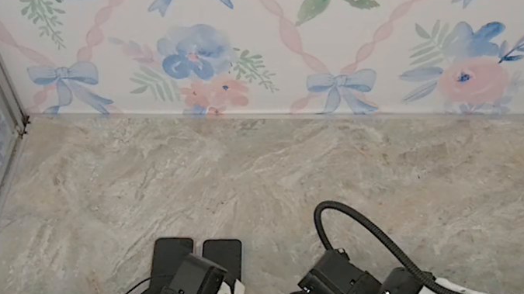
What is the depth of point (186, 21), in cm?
108.8
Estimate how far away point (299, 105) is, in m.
1.249
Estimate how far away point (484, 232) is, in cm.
105.9
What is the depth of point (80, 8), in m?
1.066
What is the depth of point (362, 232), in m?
1.057
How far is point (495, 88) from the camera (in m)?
1.222
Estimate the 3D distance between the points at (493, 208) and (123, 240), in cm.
69.0
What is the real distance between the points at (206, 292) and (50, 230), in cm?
44.2
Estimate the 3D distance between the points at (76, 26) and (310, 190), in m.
0.541
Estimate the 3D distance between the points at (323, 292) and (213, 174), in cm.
49.6
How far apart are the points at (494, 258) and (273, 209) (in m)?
0.404
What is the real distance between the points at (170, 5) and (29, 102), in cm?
40.1
